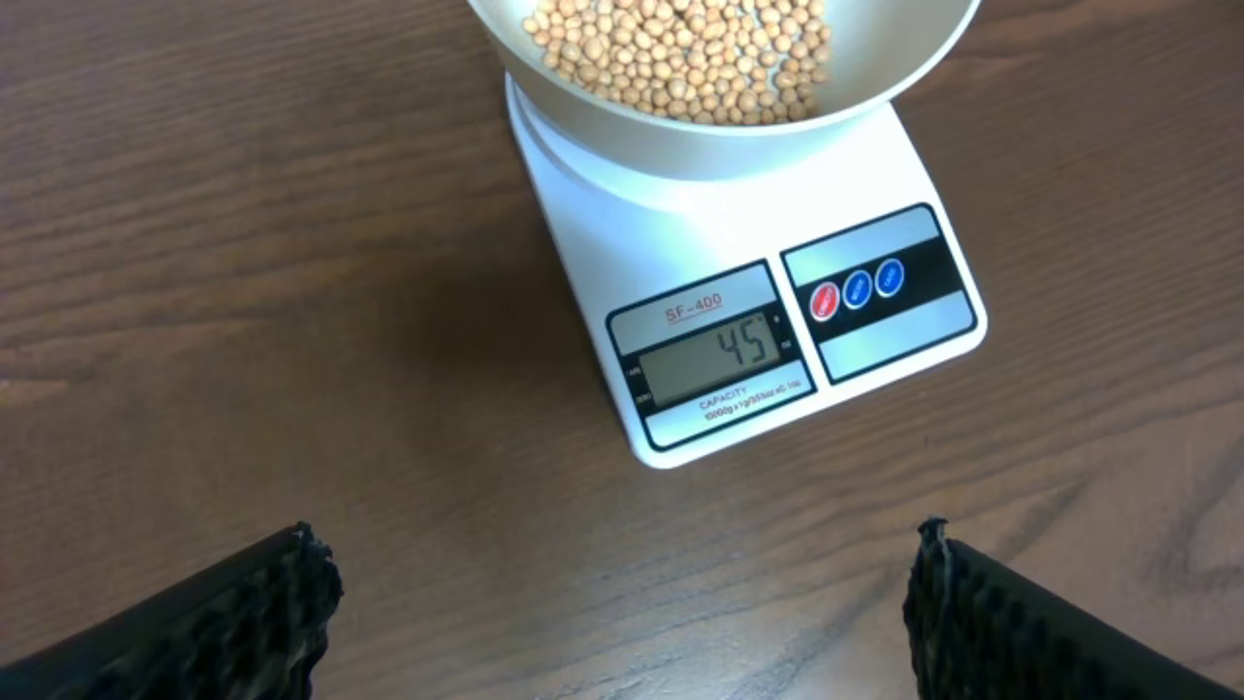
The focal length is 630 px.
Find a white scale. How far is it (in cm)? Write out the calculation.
Pixel: (774, 288)
Endpoints: (572, 281), (913, 150)
Size in pixels = sqrt((913 - 572)**2 + (281 - 150)**2) = 365 px
Real size ~ 15.0 cm
Depth = focal length * real size / size in pixels = 630 * 15.0 / 365 = 25.9 cm
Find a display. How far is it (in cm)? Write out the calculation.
Pixel: (702, 360)
Endpoints: (647, 382), (770, 334)
Size in pixels = sqrt((770 - 647)**2 + (382 - 334)**2) = 132 px
Real size ~ 5.1 cm
Depth = focal length * real size / size in pixels = 630 * 5.1 / 132 = 24.3 cm
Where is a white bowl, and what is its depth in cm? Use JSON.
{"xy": [897, 35], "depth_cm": 21.4}
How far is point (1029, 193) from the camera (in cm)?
28.1
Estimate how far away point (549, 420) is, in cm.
24.7
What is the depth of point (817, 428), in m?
0.252
